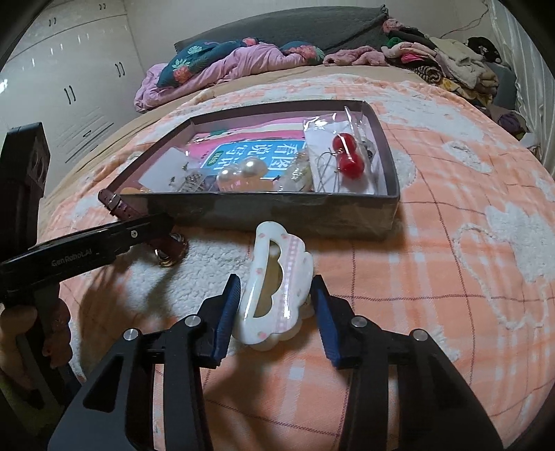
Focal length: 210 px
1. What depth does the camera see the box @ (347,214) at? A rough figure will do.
~126 mm
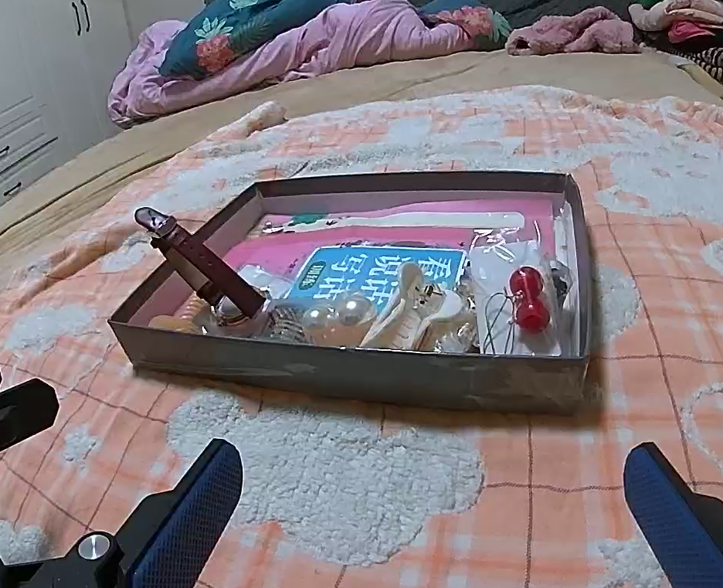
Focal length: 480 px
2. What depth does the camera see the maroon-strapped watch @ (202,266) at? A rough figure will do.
~275 mm
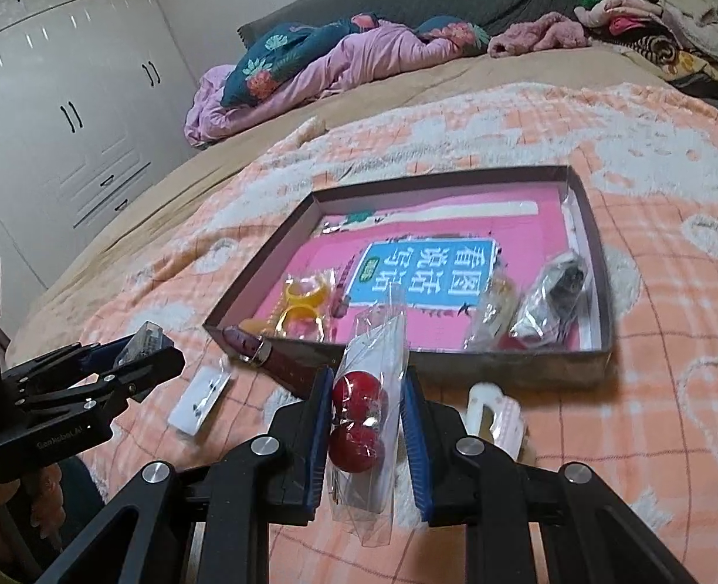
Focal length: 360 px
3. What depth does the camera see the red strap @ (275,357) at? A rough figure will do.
~213 mm
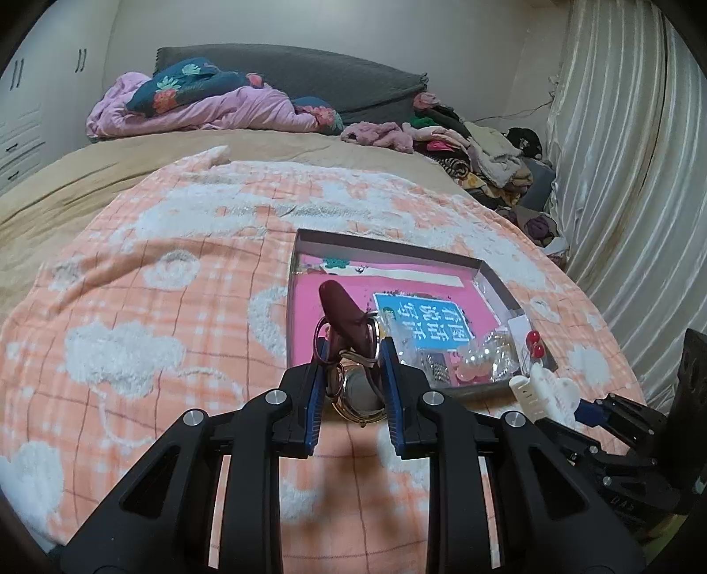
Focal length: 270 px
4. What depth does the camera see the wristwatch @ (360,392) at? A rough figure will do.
~118 mm
